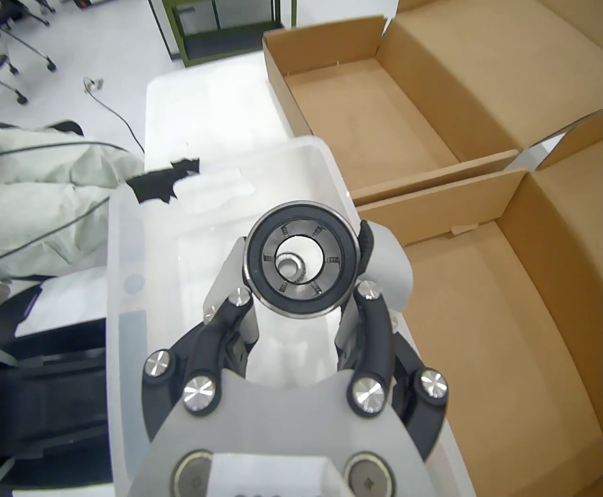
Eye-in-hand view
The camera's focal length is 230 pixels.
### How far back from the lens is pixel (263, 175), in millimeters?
224 millimeters.

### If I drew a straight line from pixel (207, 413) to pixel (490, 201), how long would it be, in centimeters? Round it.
30 centimeters.

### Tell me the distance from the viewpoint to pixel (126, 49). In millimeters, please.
1530 millimeters.

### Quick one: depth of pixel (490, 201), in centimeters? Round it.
23 centimeters.

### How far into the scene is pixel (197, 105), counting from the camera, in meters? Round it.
0.37 meters.

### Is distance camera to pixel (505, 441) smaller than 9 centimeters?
No.

